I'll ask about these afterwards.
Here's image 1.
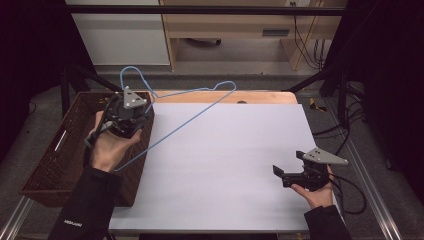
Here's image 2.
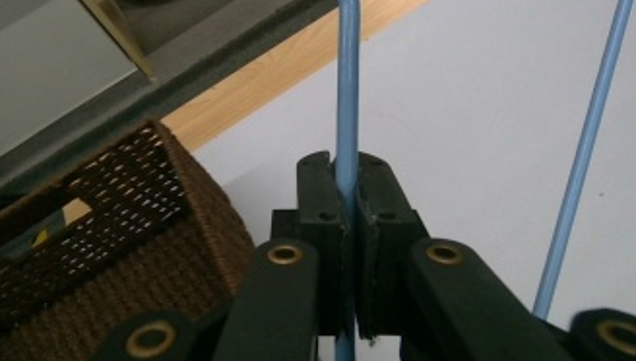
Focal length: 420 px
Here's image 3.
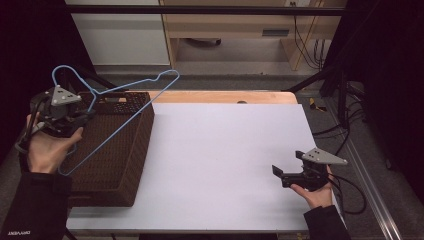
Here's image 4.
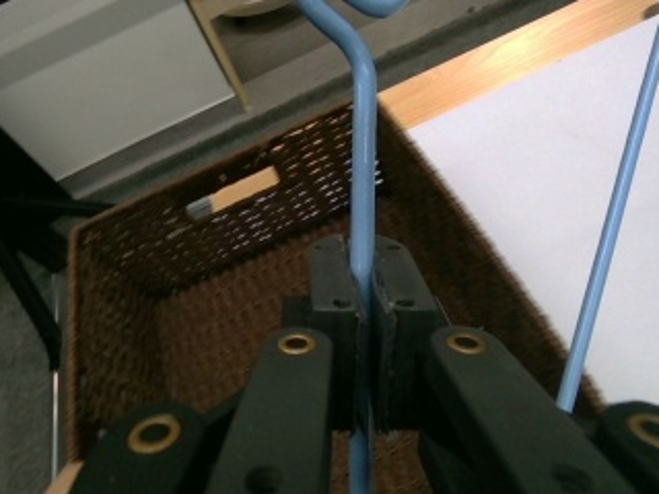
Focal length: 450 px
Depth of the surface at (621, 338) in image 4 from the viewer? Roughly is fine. approx. 32 centimeters
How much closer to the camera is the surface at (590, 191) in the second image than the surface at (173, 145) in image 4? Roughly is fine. 119 centimeters
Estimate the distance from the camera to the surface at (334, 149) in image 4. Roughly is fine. approx. 37 centimeters
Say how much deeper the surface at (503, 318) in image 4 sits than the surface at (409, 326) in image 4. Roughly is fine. approx. 19 centimeters
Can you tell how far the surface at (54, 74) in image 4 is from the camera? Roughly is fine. approx. 122 centimeters
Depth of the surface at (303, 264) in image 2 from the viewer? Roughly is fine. approx. 7 centimeters
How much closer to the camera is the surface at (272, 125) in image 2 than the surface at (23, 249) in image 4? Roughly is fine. 76 centimeters
